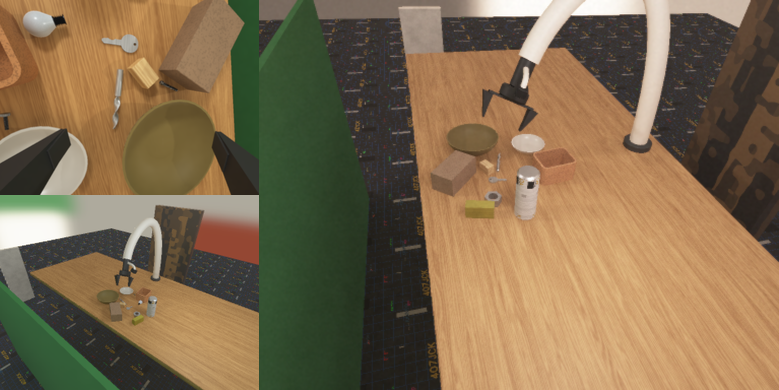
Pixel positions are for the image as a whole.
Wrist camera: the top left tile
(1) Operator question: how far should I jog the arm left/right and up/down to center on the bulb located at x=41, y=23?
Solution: left by 10.9 centimeters and up by 7.5 centimeters
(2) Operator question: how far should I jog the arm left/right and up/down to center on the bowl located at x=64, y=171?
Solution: left by 11.1 centimeters and down by 10.5 centimeters
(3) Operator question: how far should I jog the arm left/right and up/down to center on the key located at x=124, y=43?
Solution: left by 3.4 centimeters and up by 4.8 centimeters
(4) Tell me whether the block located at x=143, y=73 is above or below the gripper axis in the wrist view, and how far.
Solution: up by 1.3 centimeters
